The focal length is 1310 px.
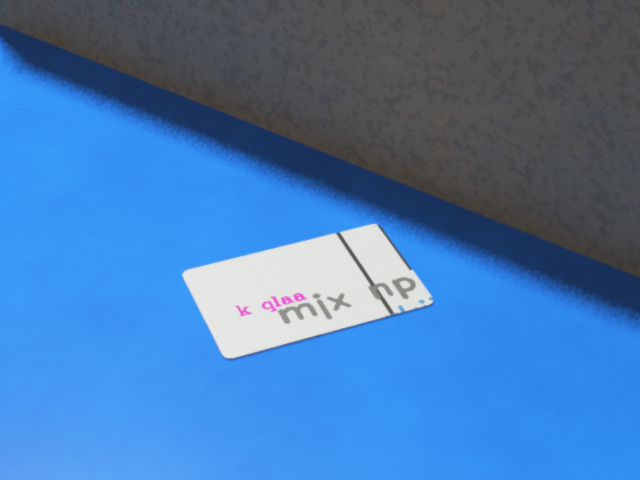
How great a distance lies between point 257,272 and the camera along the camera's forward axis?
520 mm

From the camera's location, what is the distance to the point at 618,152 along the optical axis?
496 millimetres

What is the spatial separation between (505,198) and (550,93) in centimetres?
5.7

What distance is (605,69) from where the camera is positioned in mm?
480

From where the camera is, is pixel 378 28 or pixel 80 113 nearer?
pixel 378 28

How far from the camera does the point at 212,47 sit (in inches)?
23.33

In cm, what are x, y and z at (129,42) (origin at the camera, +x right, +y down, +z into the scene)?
(-9.0, -9.4, 62.3)

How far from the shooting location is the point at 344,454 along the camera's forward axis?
447mm

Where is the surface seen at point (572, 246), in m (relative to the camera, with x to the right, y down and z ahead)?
(0.102, 0.003, 0.533)

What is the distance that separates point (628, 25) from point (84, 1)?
0.906 ft

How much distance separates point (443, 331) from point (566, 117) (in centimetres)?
9.4

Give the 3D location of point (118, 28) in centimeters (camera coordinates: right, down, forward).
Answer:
(-9.5, -10.0, 62.2)

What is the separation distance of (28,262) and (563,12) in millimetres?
229

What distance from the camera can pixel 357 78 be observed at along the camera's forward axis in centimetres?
55.2

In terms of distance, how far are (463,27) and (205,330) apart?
153 millimetres

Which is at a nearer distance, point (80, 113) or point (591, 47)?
point (591, 47)

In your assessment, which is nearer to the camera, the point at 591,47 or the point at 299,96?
the point at 591,47

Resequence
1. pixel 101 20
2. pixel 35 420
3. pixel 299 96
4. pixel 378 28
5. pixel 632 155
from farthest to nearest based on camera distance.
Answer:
pixel 101 20
pixel 299 96
pixel 378 28
pixel 632 155
pixel 35 420

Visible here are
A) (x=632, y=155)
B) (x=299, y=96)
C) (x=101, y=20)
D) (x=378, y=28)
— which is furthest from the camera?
(x=101, y=20)

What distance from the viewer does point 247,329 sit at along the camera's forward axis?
49.4 centimetres

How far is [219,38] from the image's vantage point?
1.926 feet

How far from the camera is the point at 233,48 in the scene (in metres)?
0.585

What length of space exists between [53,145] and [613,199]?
0.812 ft
